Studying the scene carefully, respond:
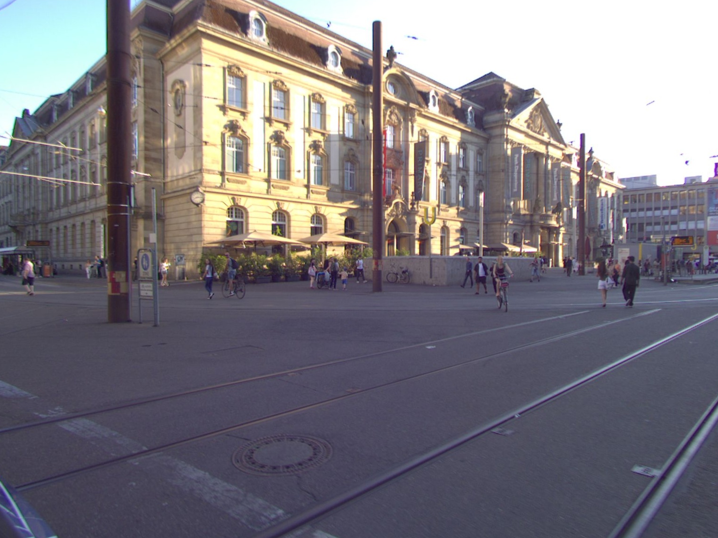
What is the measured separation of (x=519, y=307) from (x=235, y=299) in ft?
37.8

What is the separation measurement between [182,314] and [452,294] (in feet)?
42.2

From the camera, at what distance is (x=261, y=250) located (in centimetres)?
3607

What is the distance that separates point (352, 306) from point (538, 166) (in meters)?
57.8

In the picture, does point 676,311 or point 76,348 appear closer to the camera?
point 76,348

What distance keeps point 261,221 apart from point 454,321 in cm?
2643

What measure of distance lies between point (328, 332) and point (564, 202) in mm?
66823

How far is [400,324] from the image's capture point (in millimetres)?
11500

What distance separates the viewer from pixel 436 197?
170 ft

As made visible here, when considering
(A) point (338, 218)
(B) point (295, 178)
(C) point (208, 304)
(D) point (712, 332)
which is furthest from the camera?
(A) point (338, 218)

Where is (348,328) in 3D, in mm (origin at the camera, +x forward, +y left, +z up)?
(10914, 234, -1332)

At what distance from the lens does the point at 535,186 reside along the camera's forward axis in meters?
66.0

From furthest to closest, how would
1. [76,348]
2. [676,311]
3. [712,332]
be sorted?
[676,311], [712,332], [76,348]

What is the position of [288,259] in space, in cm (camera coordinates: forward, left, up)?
(3105, 458, 61)

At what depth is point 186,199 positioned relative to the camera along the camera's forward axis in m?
34.5

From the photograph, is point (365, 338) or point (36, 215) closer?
point (365, 338)

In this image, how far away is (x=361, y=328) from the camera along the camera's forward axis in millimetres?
10903

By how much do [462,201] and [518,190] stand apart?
7457mm

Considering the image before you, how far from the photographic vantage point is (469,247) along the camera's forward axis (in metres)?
49.5

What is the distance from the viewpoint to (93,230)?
4818 cm

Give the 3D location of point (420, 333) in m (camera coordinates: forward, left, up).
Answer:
(10.01, -1.33, -1.34)

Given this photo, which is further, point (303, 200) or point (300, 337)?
point (303, 200)

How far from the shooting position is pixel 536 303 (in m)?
17.7
